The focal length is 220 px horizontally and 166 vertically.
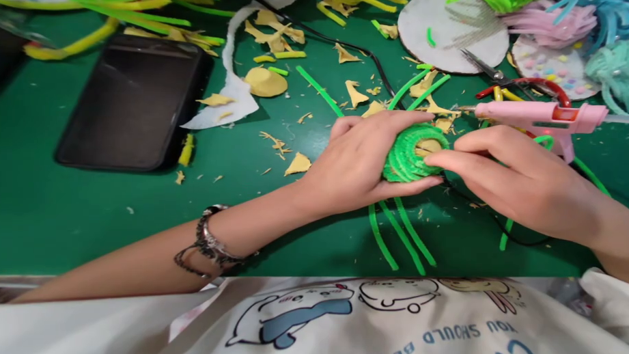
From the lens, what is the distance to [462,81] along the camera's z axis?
0.700ft

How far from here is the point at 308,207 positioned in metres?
0.174

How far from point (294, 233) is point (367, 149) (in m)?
0.141

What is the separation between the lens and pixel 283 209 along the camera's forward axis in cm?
18.4

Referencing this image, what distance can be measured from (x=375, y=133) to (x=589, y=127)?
17.9 centimetres

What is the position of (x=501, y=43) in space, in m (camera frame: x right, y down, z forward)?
(0.221, -0.222, 0.202)

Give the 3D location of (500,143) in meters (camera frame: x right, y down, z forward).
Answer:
(0.085, -0.020, 0.082)

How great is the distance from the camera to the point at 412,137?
13.1 centimetres

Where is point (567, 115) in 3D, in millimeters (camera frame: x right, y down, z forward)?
(205, -68, 123)

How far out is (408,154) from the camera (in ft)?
0.435

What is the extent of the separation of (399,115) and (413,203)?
0.127m

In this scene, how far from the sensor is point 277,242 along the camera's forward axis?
239 mm

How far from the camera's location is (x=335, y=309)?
0.556 feet

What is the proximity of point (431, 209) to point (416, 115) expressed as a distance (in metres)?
0.134

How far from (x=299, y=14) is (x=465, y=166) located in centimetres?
30.7

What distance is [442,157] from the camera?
4.32 inches

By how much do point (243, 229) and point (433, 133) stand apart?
0.163 m

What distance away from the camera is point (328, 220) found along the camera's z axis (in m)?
0.226
